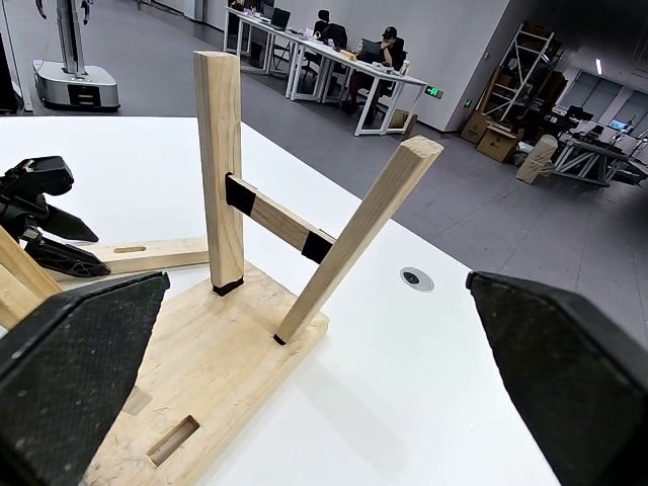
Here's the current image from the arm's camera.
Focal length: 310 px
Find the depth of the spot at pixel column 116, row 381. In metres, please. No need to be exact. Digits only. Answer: 0.07
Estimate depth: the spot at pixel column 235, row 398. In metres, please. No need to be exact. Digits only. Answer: 0.25
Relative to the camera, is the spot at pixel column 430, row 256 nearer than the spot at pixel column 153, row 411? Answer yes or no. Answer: No
